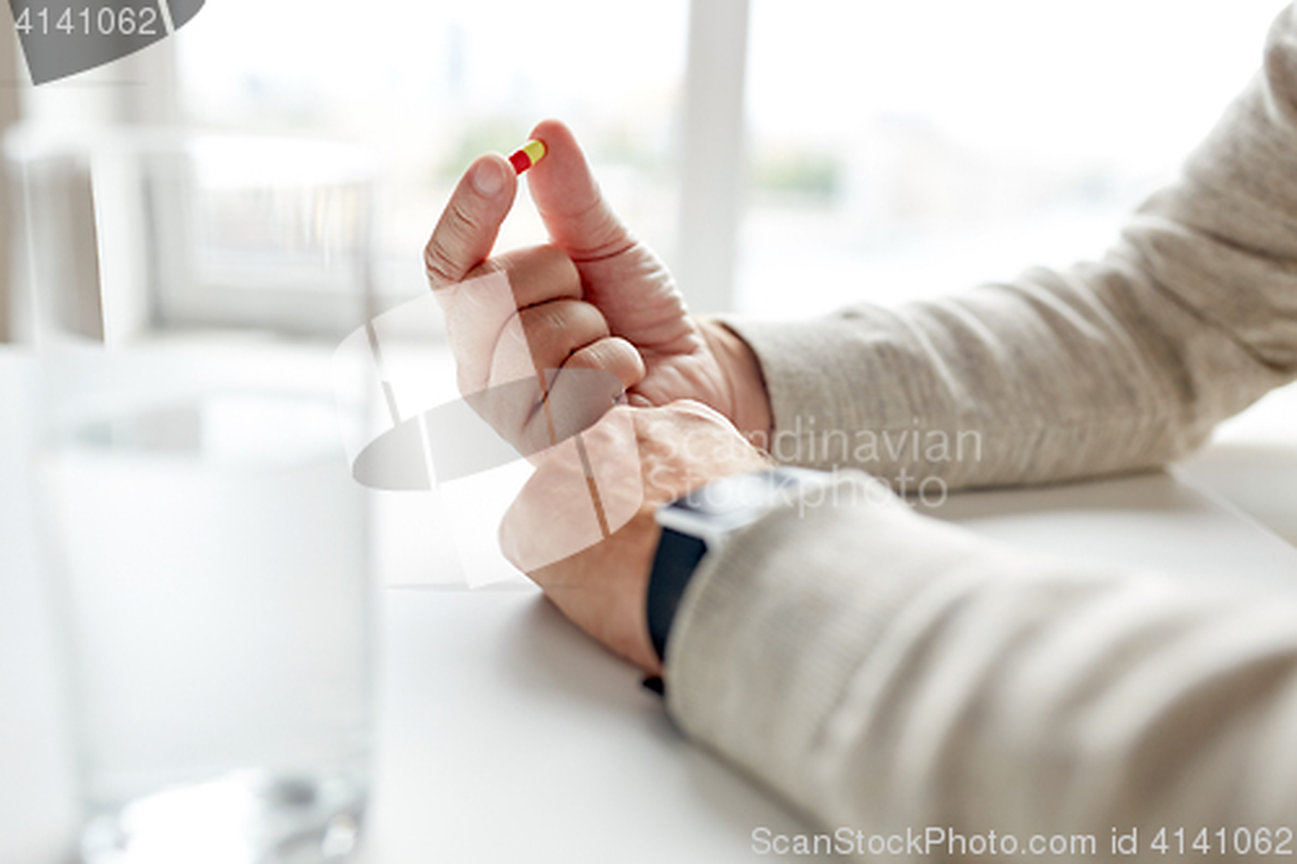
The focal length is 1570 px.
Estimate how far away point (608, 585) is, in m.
0.534
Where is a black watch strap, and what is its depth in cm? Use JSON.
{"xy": [670, 582], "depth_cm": 51.3}
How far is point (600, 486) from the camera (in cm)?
58.1
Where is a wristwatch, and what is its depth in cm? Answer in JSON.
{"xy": [712, 533], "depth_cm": 50.1}
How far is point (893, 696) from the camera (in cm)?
44.5
